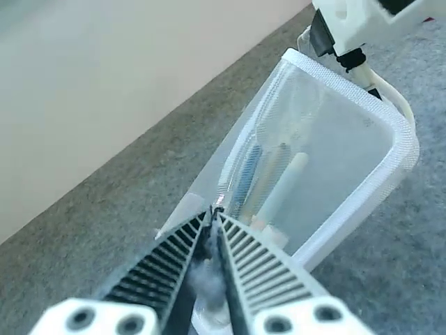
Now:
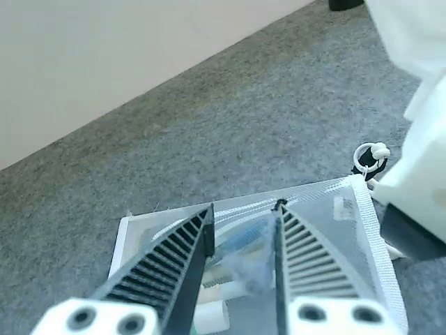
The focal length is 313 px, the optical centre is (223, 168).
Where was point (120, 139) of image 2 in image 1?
[139, 171]
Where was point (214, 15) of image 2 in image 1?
[211, 39]
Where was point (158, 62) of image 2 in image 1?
[165, 92]
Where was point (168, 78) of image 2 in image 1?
[176, 105]
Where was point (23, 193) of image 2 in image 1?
[58, 235]
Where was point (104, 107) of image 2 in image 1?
[121, 143]
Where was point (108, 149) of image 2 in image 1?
[129, 181]
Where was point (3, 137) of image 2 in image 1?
[33, 185]
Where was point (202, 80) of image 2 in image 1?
[209, 102]
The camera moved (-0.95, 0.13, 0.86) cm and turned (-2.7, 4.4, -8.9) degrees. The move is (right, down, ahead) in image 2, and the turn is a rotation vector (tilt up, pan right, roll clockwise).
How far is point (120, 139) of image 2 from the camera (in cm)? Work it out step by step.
Same point in image 1: (139, 171)
Lens distortion: small
With the camera's turn undone = (139, 171) rotated by (2.7, -4.4, 8.9) degrees = (114, 141)
Shift in x = 114 − 120 = -6 px, too small to triangulate
Estimated depth ≈ 38.7 cm
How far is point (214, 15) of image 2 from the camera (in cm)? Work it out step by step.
Same point in image 1: (211, 39)
Lens distortion: small
With the camera's turn undone = (211, 39) rotated by (2.7, -4.4, 8.9) degrees = (208, 19)
Shift in x = 208 − 214 = -6 px, too small to triangulate
Estimated depth ≈ 46.1 cm
